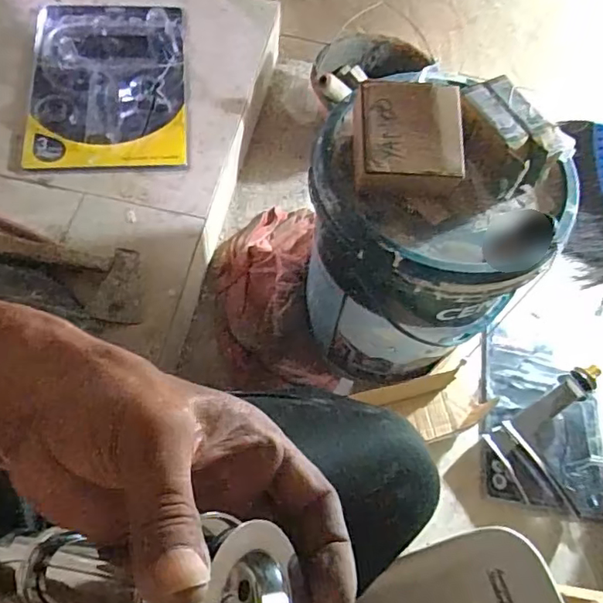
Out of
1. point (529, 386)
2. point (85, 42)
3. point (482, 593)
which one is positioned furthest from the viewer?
point (85, 42)

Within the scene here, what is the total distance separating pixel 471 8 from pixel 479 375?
28.73 inches

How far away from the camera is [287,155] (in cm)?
113.4

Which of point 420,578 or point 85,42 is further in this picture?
point 85,42

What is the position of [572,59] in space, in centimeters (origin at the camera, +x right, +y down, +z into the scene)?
(55.4, -49.4, 115.5)

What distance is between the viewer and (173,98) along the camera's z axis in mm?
989

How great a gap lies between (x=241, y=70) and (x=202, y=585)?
1.01m

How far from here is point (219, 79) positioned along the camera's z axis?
1.03m

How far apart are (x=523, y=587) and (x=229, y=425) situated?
338 millimetres

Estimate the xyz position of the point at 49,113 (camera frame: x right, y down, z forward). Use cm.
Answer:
(-42.7, -32.0, 96.0)

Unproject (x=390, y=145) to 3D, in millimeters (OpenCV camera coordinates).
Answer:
(95, -165, 599)

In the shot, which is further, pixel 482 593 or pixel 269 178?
pixel 269 178

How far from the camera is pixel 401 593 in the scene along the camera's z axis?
470 millimetres

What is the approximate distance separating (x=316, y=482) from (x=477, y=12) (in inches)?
45.00

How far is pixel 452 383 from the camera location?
3.002ft

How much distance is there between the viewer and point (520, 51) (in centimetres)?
116.9

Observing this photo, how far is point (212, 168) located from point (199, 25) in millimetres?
350

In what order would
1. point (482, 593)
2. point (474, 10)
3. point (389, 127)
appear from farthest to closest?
point (474, 10), point (389, 127), point (482, 593)

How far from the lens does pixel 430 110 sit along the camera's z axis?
2.017ft

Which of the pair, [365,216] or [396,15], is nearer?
[365,216]

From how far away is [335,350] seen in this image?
0.89 metres

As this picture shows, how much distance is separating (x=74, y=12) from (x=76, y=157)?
324 mm

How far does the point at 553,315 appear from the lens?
1034mm
